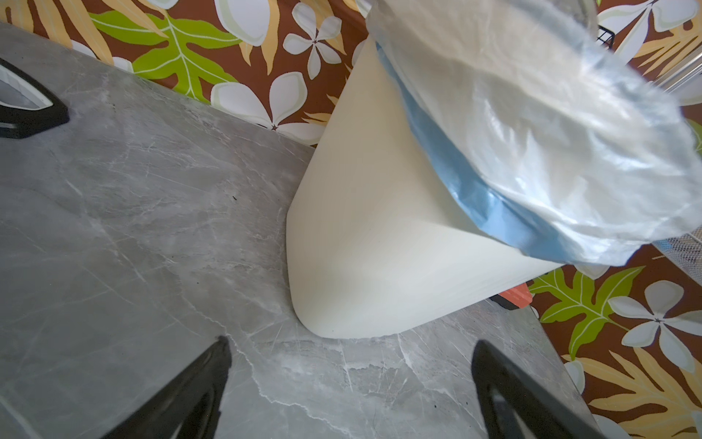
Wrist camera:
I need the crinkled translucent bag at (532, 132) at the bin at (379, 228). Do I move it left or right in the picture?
Left.
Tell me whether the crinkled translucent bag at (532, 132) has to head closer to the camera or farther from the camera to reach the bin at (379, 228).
Farther.
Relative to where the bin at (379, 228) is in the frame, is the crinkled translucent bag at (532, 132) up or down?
Up.
